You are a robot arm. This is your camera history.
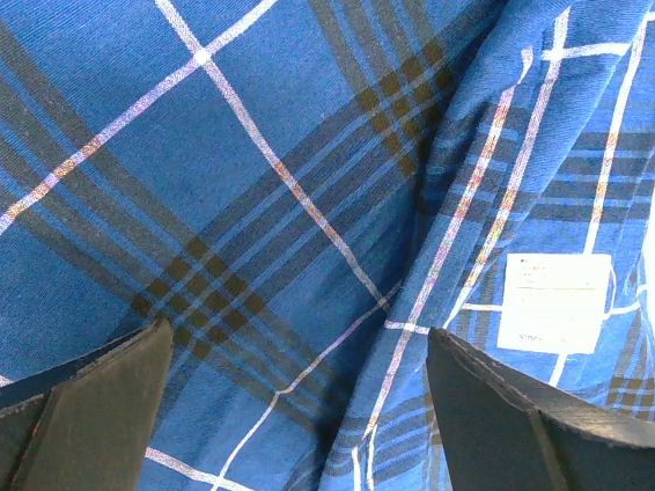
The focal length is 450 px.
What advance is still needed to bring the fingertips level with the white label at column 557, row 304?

0.045m from the fingertips.

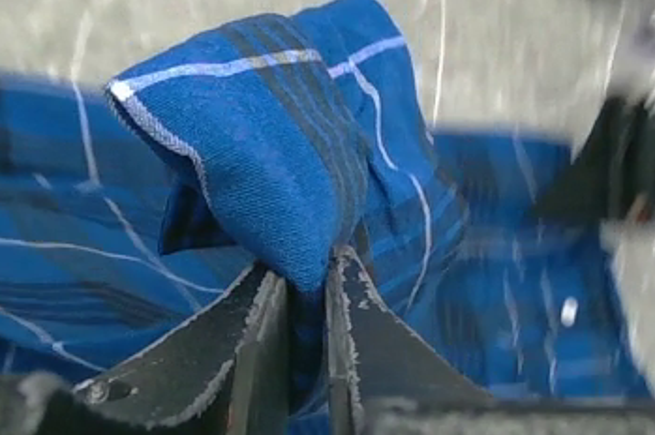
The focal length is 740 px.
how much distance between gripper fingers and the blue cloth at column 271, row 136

Estimated at 0.026m.

